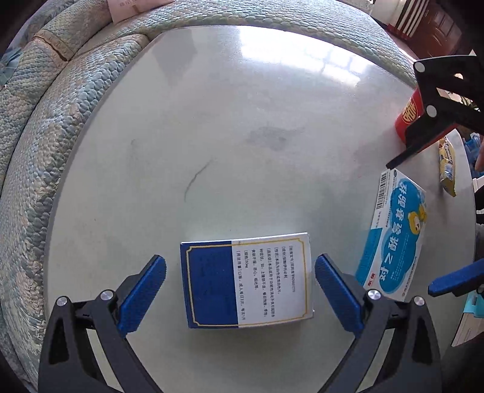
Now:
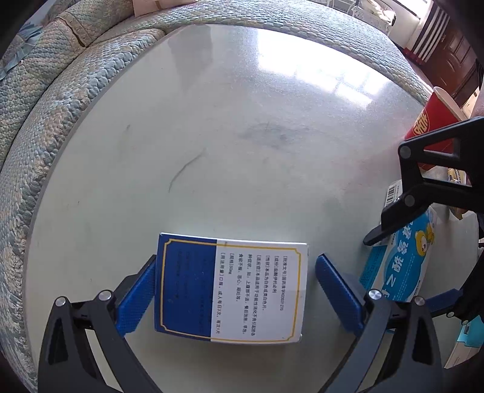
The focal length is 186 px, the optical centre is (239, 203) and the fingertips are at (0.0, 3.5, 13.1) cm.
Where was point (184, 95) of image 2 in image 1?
[181, 103]
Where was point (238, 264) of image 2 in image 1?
[252, 258]
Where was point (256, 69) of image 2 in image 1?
[247, 71]
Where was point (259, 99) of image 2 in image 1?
[255, 102]
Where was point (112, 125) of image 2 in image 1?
[115, 140]
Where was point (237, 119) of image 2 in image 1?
[237, 125]
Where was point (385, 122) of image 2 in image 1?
[375, 110]
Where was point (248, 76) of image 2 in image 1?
[240, 78]
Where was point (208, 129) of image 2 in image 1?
[211, 137]
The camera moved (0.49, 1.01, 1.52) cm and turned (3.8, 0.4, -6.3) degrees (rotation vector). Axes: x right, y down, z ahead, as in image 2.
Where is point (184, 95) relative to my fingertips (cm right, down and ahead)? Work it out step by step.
Same point in image 1: (181, 103)
Lens distortion: too large to triangulate
Estimated depth ≈ 15.3 cm
Right of the camera ≈ -5.3 cm
Down from the camera ≈ -10.5 cm
Offset = (right, down, depth) - fingertips = (-5.3, -10.5, 15.3) - (0.0, 3.5, 13.1) = (-5.3, -14.0, 2.2) cm
If I closed now, would that point be between the fingertips? no
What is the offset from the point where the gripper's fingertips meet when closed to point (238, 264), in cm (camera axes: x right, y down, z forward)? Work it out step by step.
Same point in image 1: (252, 258)
Lens distortion: small
Without the rotation = (252, 258) rotated by (-3.8, -0.4, 6.3) degrees = (244, 273)
Disparity in y = 273 - 264 = 9 px, too small to triangulate
Estimated depth ≈ 9.2 cm
Right of the camera = (x - centre x) · depth / focal length = (238 - 239) · 9.2 / 186 = 0.0 cm
Down from the camera = (y - centre y) · depth / focal length = (264 - 203) · 9.2 / 186 = 3.0 cm
Offset = (right, down, depth) - fingertips = (0.0, 3.0, 9.2) - (0.0, 3.5, 13.1) = (0.0, -0.5, -3.9) cm
If I closed now, would that point be between the fingertips? maybe
